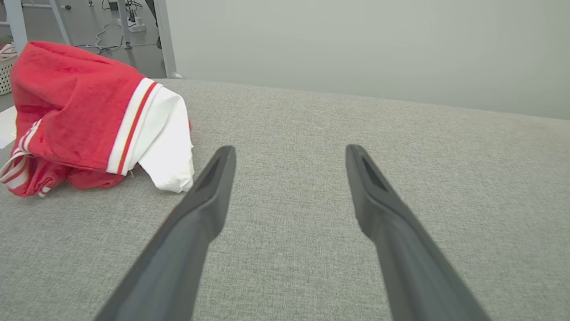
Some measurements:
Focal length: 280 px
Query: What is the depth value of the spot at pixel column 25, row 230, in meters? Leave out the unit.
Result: 0.220
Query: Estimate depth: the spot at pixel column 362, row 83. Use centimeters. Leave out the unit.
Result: 65.6
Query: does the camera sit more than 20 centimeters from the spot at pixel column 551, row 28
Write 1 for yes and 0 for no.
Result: 1
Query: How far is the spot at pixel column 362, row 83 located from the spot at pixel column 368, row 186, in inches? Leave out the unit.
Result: 24.6
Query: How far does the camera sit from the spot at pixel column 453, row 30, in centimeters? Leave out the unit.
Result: 55.4
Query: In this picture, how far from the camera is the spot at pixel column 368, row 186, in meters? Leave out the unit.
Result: 0.084
